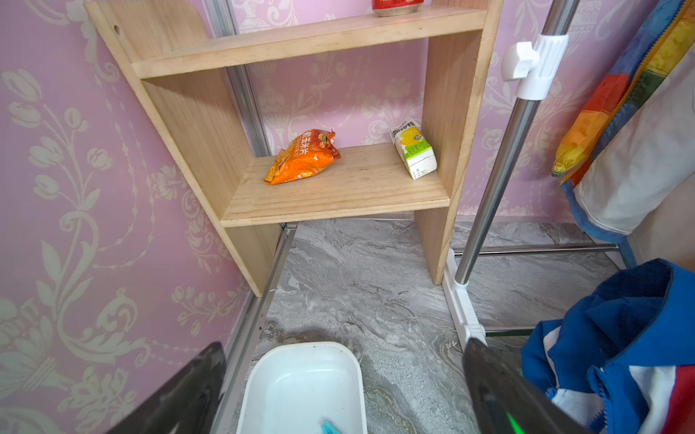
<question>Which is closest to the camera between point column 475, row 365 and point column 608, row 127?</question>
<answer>Point column 475, row 365</answer>
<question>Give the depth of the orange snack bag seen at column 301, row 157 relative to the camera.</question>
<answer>Approximately 0.424 metres</answer>
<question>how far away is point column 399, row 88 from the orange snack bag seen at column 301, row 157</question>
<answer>Approximately 0.254 metres</answer>
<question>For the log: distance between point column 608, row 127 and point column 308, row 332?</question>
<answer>Approximately 0.650 metres</answer>
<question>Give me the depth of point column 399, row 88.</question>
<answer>Approximately 0.501 metres</answer>
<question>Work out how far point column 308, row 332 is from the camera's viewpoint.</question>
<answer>Approximately 0.458 metres</answer>
